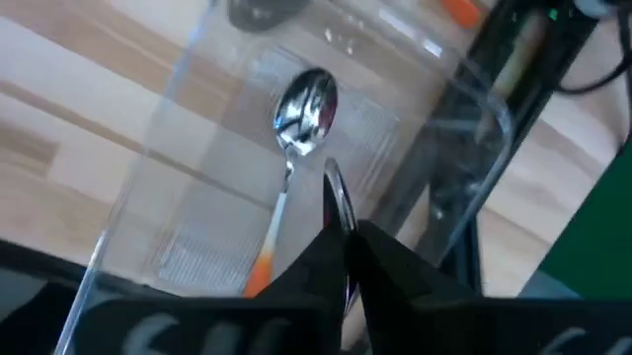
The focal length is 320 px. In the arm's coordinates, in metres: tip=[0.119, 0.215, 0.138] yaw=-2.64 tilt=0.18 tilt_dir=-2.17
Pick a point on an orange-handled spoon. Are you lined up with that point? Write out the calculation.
Orange-handled spoon: at (297, 138)
Where the gripper would land: (305, 155)
Gap right in the picture ≈ -0.005 m
Gap up in the picture ≈ 0.013 m
Picture right, in the arm's axes = (cos(yaw), sin(yaw)) = (cos(-2.64), sin(-2.64)) = (-0.877, -0.481)
Picture up, in the arm's axes = (-sin(yaw), cos(yaw)) = (0.481, -0.877)
Move = gap right · picture right + gap up · picture up = -0.005 · (-0.877, -0.481) + 0.013 · (0.481, -0.877) = (0.011, -0.009) m
Target = tip + move = (0.119, 0.215) + (0.011, -0.009) = (0.130, 0.206) m
Distance to move = √(0.011² + (-0.009)²) = 0.014 m
Lined up (within 0.02 m)? 0.014 < 0.02, so yes
